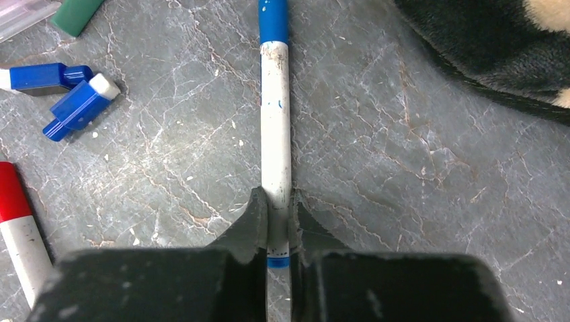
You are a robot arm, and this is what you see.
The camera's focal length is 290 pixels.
Pixel [391, 55] is at a depth of 6 inches.
Between pixel [251, 297] and pixel [407, 196], the greater distance from the camera belongs to pixel [407, 196].
The Euclidean distance from pixel [389, 282] to pixel [462, 214] measures 6 inches.
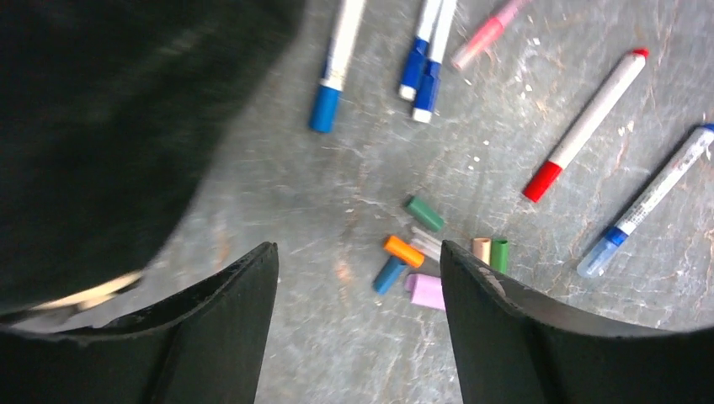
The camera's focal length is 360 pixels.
Pixel [582, 220] is at a depth of 11 inches.
Between pixel [58, 283] and pixel [323, 289], the greater distance from the camera belongs to pixel [323, 289].
The Euclidean distance from pixel [58, 283] to pixel [582, 220] measures 13 inches.
